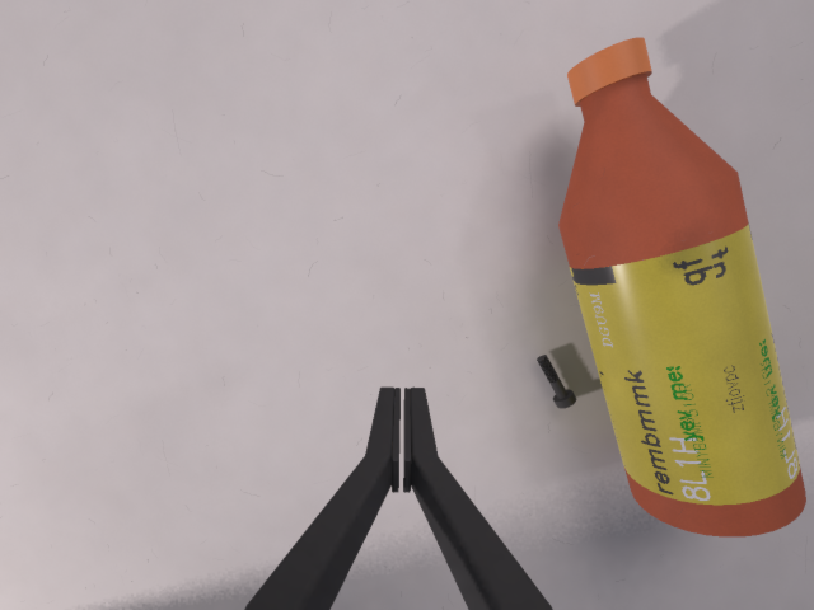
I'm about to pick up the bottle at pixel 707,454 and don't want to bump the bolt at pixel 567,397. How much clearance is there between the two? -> 0.6 inches
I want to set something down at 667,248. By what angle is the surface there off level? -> 18°
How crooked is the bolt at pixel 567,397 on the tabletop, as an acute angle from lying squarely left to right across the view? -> 60°
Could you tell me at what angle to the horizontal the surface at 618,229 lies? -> 39°
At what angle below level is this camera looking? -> 80°
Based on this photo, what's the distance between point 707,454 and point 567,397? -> 2.6 inches
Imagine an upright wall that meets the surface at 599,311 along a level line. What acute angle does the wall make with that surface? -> 20°
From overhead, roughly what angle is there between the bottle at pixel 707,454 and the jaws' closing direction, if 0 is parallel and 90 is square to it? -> 71°
